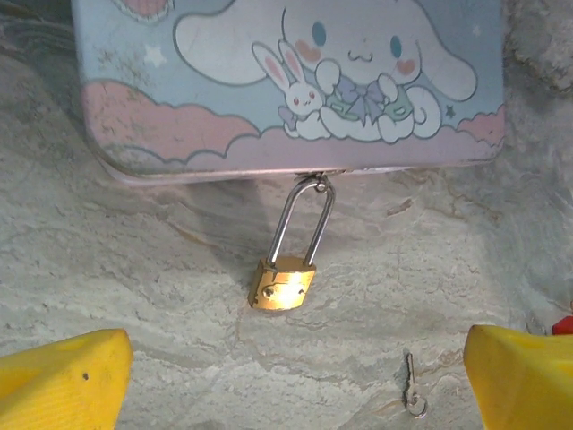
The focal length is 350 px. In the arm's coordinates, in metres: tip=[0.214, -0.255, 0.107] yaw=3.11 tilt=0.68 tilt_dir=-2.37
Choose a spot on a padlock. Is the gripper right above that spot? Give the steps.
Padlock: at (282, 285)
Where the gripper would land: (204, 291)
Gap right in the picture: about 0.034 m
Gap up in the picture: about 0.003 m
Picture right, in the arm's axes = (cos(yaw), sin(yaw)) = (cos(3.11), sin(3.11)) = (-1.000, 0.032)
Picture up, in the arm's axes = (-sin(yaw), cos(yaw)) = (-0.032, -1.000)
Move = gap right * picture right + gap up * picture up = 0.034 * (-1.000, 0.032) + 0.003 * (-0.032, -1.000) = (-0.034, -0.002) m
Goal = tip + move = (0.214, -0.255) + (-0.034, -0.002) = (0.180, -0.257) m
Distance to move = sqrt((-0.034)^2 + (-0.002)^2) = 0.034 m
Lined up (within 0.02 m)? 0.034 >= 0.02, so no
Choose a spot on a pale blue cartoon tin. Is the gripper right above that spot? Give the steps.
Pale blue cartoon tin: at (269, 81)
Where the gripper would land: (204, 291)
Gap right in the picture: about 0.001 m
Gap up in the picture: about 0.078 m
Picture right, in the arm's axes = (cos(yaw), sin(yaw)) = (cos(3.11), sin(3.11)) = (-1.000, 0.032)
Picture up, in the arm's axes = (-sin(yaw), cos(yaw)) = (-0.032, -1.000)
Move = gap right * picture right + gap up * picture up = 0.001 * (-1.000, 0.032) + 0.078 * (-0.032, -1.000) = (-0.003, -0.078) m
Goal = tip + move = (0.214, -0.255) + (-0.003, -0.078) = (0.211, -0.333) m
Distance to move = sqrt((-0.003)^2 + (-0.078)^2) = 0.078 m
Lined up (within 0.02 m)? 0.078 >= 0.02, so no
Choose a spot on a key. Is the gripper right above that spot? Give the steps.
Key: at (412, 396)
Where the gripper would land: (204, 291)
Gap right in the picture: about 0.142 m
Gap up in the picture: about -0.085 m
Picture right, in the arm's axes = (cos(yaw), sin(yaw)) = (cos(3.11), sin(3.11)) = (-1.000, 0.032)
Picture up, in the arm's axes = (-sin(yaw), cos(yaw)) = (-0.032, -1.000)
Move = gap right * picture right + gap up * picture up = 0.142 * (-1.000, 0.032) + (-0.085) * (-0.032, -1.000) = (-0.139, 0.090) m
Goal = tip + move = (0.214, -0.255) + (-0.139, 0.090) = (0.075, -0.165) m
Distance to move = sqrt((-0.139)^2 + 0.090^2) = 0.166 m
Lined up (within 0.02 m)? 0.166 >= 0.02, so no
